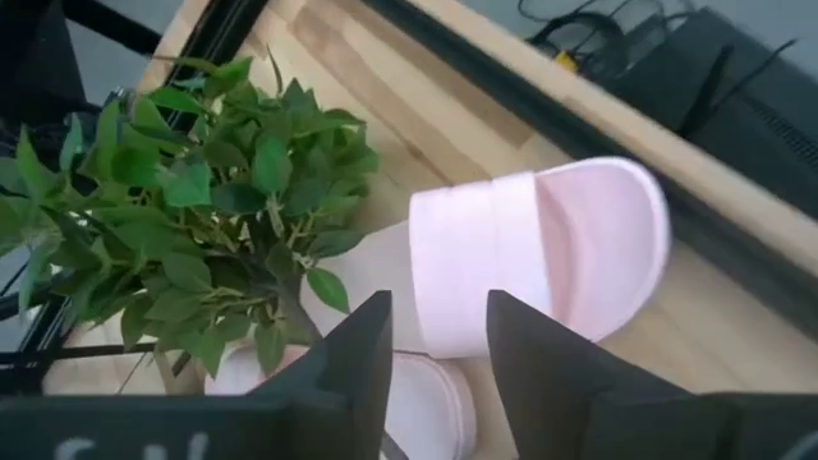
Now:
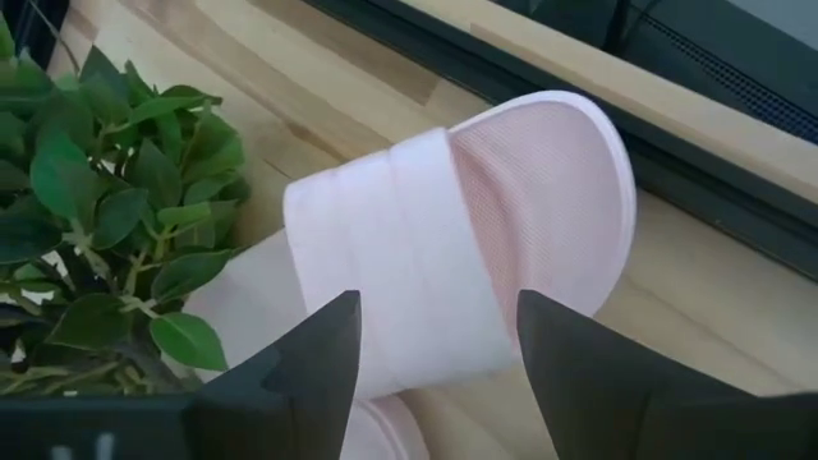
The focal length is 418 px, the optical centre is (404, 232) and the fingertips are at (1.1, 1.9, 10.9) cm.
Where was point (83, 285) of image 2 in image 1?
[263, 238]
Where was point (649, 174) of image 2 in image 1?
[688, 233]
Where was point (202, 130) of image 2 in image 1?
[351, 145]
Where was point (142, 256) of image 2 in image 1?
[299, 226]
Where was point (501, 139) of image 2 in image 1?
[573, 189]
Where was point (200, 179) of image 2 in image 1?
[341, 178]
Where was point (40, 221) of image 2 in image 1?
[255, 190]
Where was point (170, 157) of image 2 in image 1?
[326, 160]
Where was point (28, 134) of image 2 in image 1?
[256, 134]
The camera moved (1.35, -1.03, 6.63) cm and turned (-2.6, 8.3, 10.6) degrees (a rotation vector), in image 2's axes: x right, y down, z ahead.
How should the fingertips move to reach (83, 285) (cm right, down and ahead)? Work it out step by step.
Same point in image 1: (263, 238)
Lens distortion: small
Without the rotation = (263, 238) rotated by (2.6, -8.3, -10.6) degrees = (194, 252)
Parallax in x = 194 - 83 = 111 px
Pixels from centre = 194 - 404 = -210 px
Depth = (focal length * move right - pixels from centre * move ahead) / parallax = (418 * 1.35 - (-210) * 6.63) / 111 = (564.3 - (-1392.3)) / 111 = 1956.6 / 111 = 17.6 cm
Right of the camera ~ -13.7 cm
Down from the camera ~ 2.3 cm
From the fingertips = (right, down, depth) - fingertips = (-13.7, 2.3, 17.6) - (1.1, 1.9, 10.9) = (-14.8, 0.4, 6.7) cm
Would closing now pinch that exact spot? no
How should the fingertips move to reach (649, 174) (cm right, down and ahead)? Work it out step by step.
Same point in image 1: (688, 233)
Lens distortion: small
Without the rotation = (688, 233) rotated by (2.6, -8.3, -10.6) degrees = (602, 172)
Parallax in x = 602 - 649 = -47 px
Pixels from centre = 602 - 404 = 198 px
Depth = (focal length * move right - pixels from centre * move ahead) / parallax = (418 * 1.35 - 198 * 6.63) / (-47) = (564.3 - 1312.74) / (-47) = -748.44 / (-47) = 15.9 cm
Right of the camera ~ 9.5 cm
Down from the camera ~ -2.2 cm
From the fingertips = (right, down, depth) - fingertips = (9.5, -2.2, 15.9) - (1.1, 1.9, 10.9) = (8.4, -4.1, 5.0) cm
Would closing now pinch that exact spot? no
